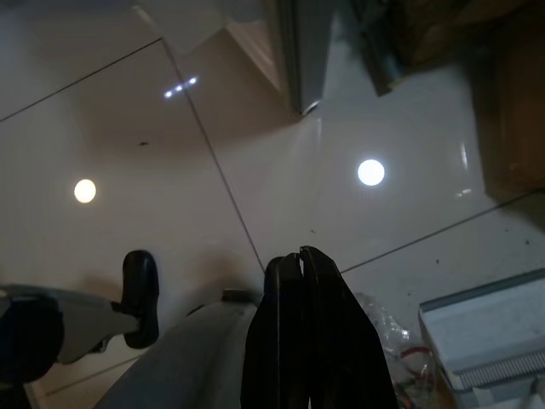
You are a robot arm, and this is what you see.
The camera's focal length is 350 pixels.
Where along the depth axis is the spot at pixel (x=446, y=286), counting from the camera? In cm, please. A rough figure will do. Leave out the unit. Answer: 64
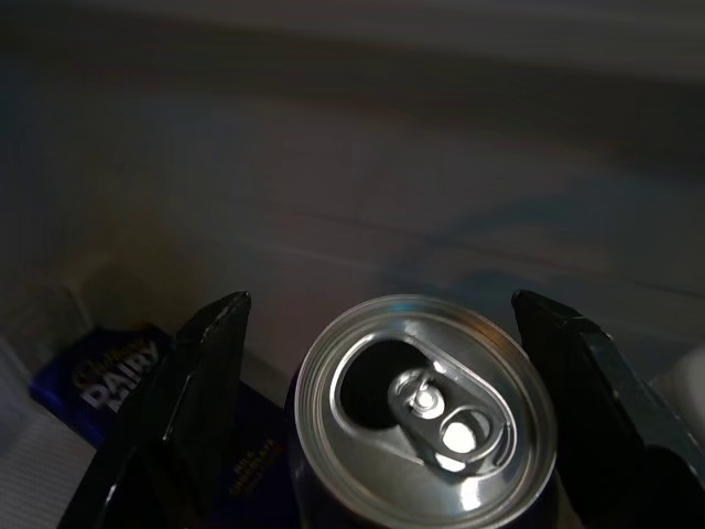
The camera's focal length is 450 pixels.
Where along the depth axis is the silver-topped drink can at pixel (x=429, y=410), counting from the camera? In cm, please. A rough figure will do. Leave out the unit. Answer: 8
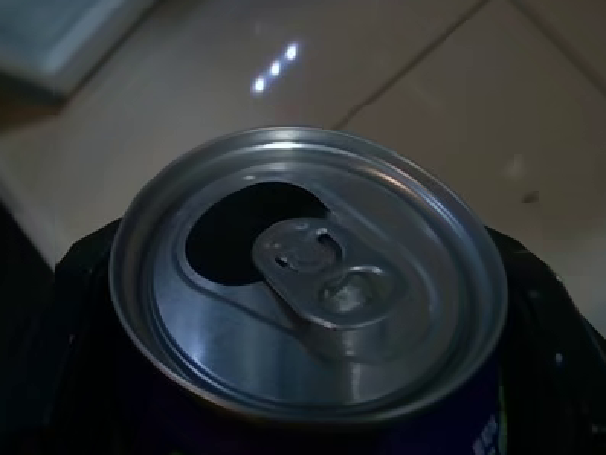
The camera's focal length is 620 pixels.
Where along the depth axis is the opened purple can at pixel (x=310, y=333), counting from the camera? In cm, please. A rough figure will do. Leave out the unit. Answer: 7
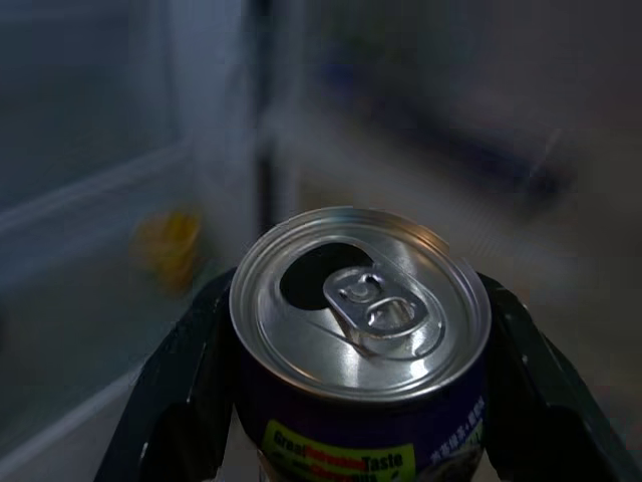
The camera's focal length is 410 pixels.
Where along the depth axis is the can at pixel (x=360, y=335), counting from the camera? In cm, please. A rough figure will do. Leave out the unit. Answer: 7
